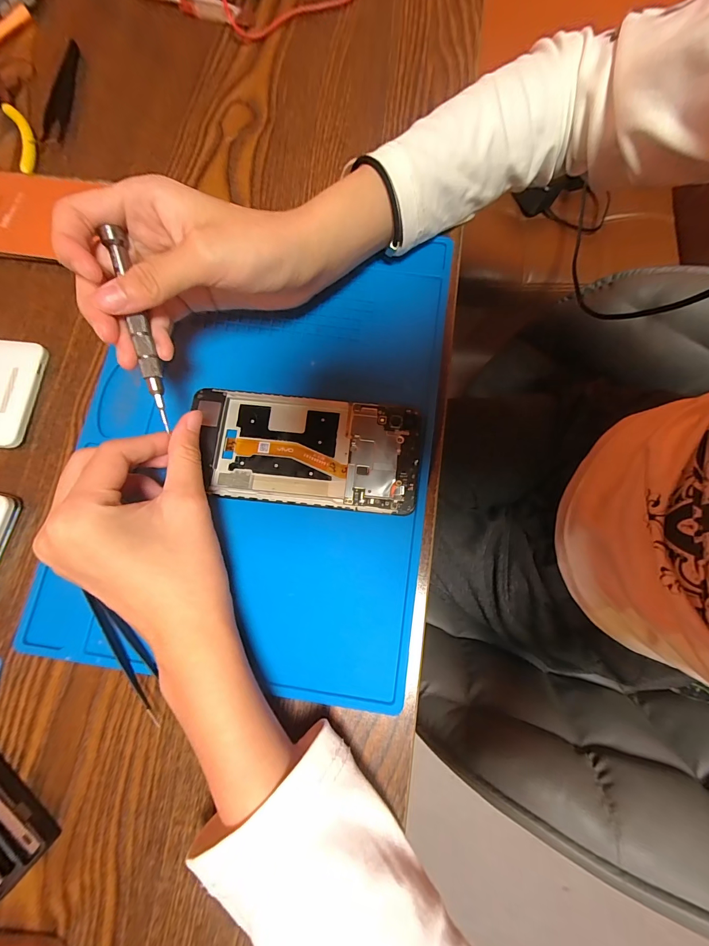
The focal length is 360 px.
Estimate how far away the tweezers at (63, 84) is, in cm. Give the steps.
Edges: (73, 39), (55, 137)
Real size across the view ≈ 8.5 cm
Size in the image = sqrt((73 - 55)^2 + (137 - 39)^2) = 100 px
Depth = focal length * real size / size in the image = 360 * 8.5 / 100 = 30.6 cm
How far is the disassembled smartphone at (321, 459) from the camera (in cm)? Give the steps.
Edges: (200, 441), (420, 461)
Real size across the view ≈ 14.1 cm
Size in the image = sqrt((420 - 200)^2 + (461 - 441)^2) = 221 px
Depth = focal length * real size / size in the image = 360 * 14.1 / 221 = 23.0 cm
